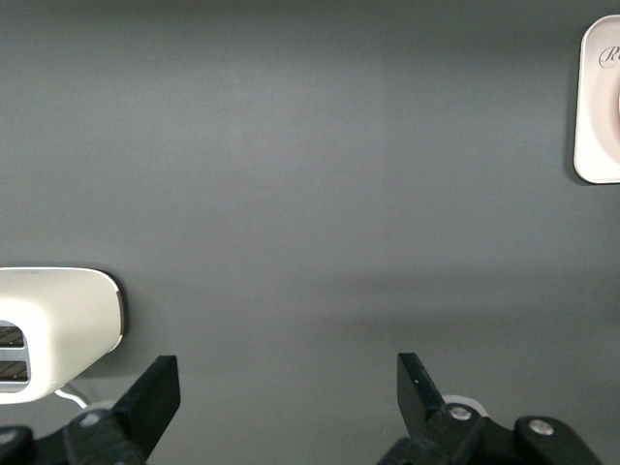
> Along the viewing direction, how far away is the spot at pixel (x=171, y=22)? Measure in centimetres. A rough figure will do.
Approximately 52 cm.
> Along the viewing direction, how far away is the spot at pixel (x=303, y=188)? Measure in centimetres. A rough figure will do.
Approximately 55 cm.
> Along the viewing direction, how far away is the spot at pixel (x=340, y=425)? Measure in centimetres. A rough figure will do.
Approximately 60 cm.
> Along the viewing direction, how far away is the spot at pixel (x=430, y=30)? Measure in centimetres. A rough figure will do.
Approximately 51 cm.
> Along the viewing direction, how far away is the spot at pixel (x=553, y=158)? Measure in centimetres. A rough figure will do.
Approximately 53 cm.
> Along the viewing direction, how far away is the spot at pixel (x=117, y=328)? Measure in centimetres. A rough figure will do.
Approximately 56 cm.
